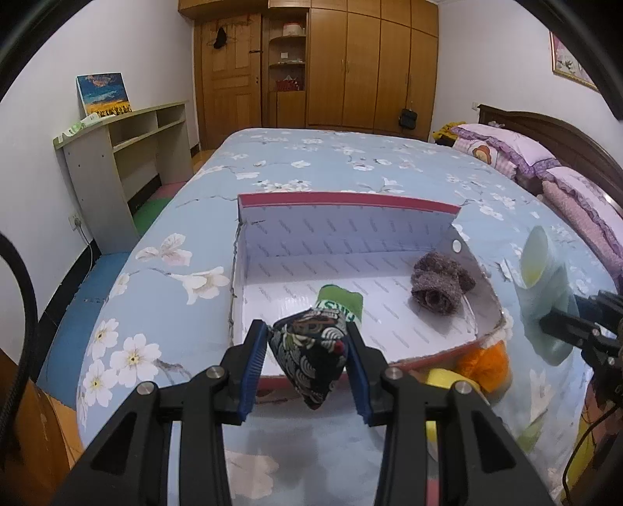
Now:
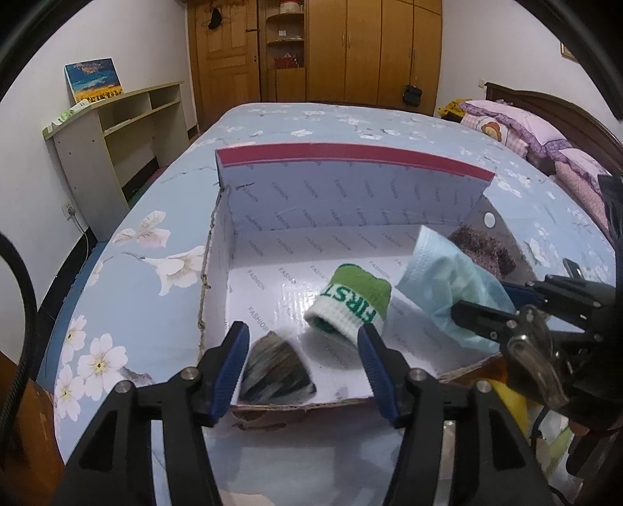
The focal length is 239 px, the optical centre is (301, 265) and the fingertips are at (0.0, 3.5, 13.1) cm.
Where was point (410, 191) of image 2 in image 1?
[387, 225]
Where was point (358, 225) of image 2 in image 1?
[345, 253]
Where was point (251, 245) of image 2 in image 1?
[261, 267]
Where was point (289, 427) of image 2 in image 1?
[290, 401]
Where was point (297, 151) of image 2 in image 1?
[299, 198]
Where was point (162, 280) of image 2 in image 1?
[189, 292]
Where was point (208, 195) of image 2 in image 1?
[225, 227]
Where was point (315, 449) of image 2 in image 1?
[312, 420]
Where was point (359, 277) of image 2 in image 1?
[341, 293]
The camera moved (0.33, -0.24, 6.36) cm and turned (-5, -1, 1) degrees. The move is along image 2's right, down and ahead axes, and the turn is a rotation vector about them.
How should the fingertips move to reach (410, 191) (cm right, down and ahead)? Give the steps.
Match in image 1: (387, 225)
Lens distortion: too large to triangulate
Depth by eye: about 20.7 cm
Right of the camera: about 10.6 cm
Down from the camera: about -7.2 cm
From the fingertips = (right, down, depth) - fingertips = (10.6, -7.2, 20.7) - (0.0, 3.5, 13.1) = (10.6, -10.7, 7.6) cm
Between the fingers? no
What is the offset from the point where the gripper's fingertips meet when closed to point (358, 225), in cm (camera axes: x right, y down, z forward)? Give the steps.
Match in image 1: (345, 253)
Lens distortion: small
Corrected for the turn = (345, 253) rotated by (5, 1, -1) degrees = (349, 231)
Shift in x = 349 - 358 = -9 px, too small to triangulate
Depth by eye: about 24.0 cm
Right of the camera: about 6.0 cm
Down from the camera: about -4.2 cm
From the fingertips = (right, down, depth) - fingertips = (6.0, -4.2, 24.0) - (0.0, 3.5, 13.1) = (6.0, -7.7, 10.9) cm
Between the fingers? no
